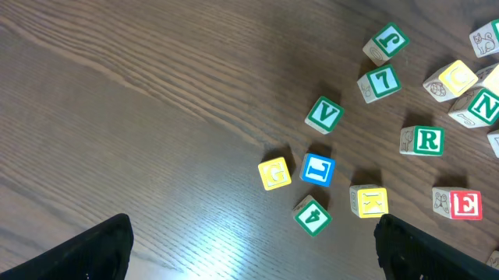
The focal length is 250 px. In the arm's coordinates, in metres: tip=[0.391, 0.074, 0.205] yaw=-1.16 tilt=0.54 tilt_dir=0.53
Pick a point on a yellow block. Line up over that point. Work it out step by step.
Yellow block: pixel (273, 168)
Spot straight below the gripper: (261, 184)
Gap right in the image ≈ 0.013 m
Gap up in the image ≈ 0.017 m
Image right, in the arm's axes = (cos(yaw), sin(yaw)) = (cos(-1.16), sin(-1.16)) = (0.399, -0.917)
Image up, in the arm's axes = (-sin(yaw), cos(yaw)) = (0.917, 0.399)
Move = gap right × image right + gap up × image up = 0.013 × (0.399, -0.917) + 0.017 × (0.917, 0.399) = (0.021, -0.005) m
Target = tip + move = (0.391, 0.074) + (0.021, -0.005) = (0.412, 0.069) m
Distance to move = √(0.021² + (-0.005)²) = 0.022 m
Lined up before moving (within 0.02 m)? 0.022 ≥ 0.02, so no
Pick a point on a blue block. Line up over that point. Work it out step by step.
Blue block: pixel (317, 168)
Spot straight below the gripper: (261, 184)
Gap right in the image ≈ 0.060 m
Gap up in the image ≈ 0.018 m
Image right, in the arm's axes = (cos(yaw), sin(yaw)) = (cos(-1.16), sin(-1.16)) = (0.399, -0.917)
Image up, in the arm's axes = (-sin(yaw), cos(yaw)) = (0.917, 0.399)
Move = gap right × image right + gap up × image up = 0.060 × (0.399, -0.917) + 0.018 × (0.917, 0.399) = (0.040, -0.048) m
Target = tip + move = (0.391, 0.074) + (0.040, -0.048) = (0.431, 0.026) m
Distance to move = √(0.040² + (-0.048)²) = 0.062 m
Lined up before moving (within 0.02 m)? 0.062 ≥ 0.02, so no
